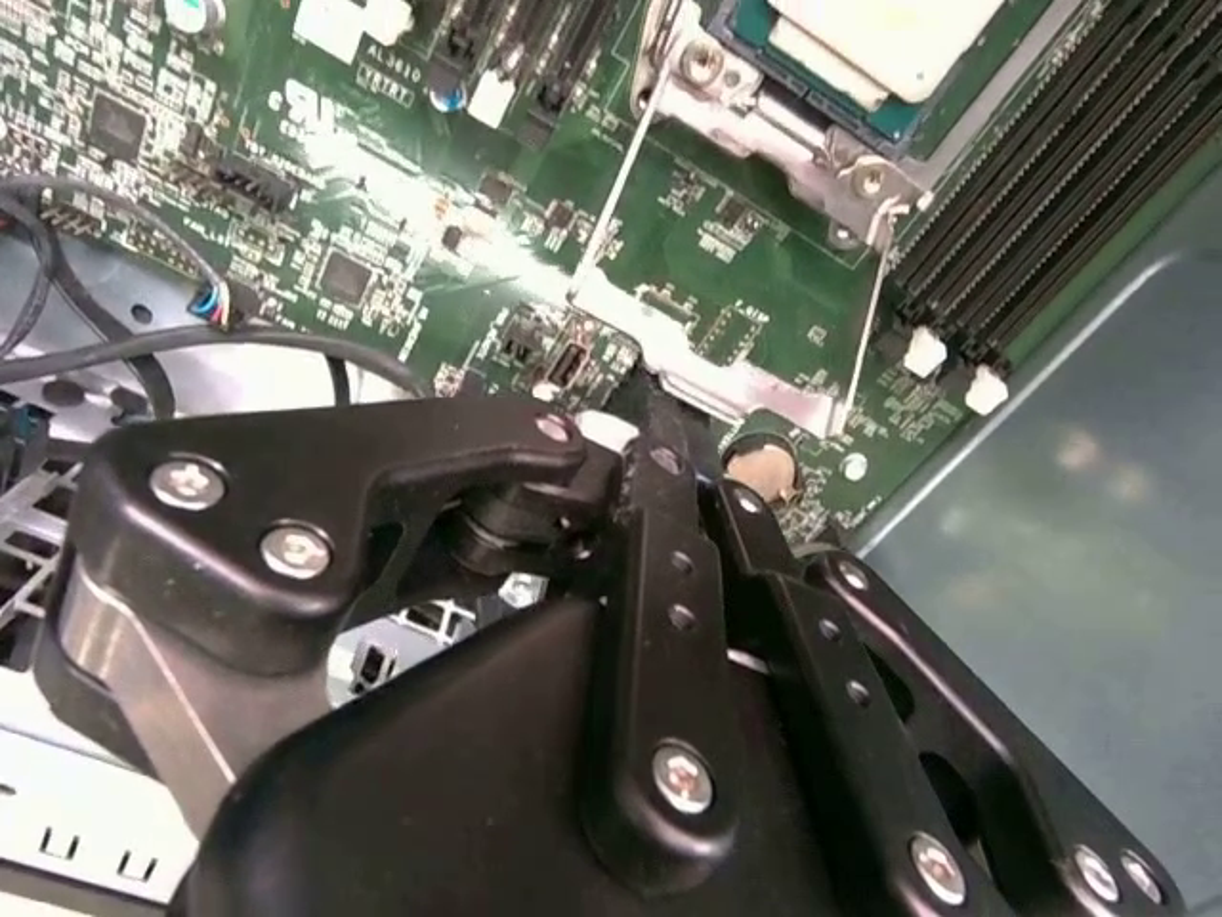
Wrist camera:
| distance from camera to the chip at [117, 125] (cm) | 17.1 |
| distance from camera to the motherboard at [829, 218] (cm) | 17.9 |
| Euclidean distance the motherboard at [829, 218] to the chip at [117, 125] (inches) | 6.5 |
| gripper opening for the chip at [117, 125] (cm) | 1.2 |
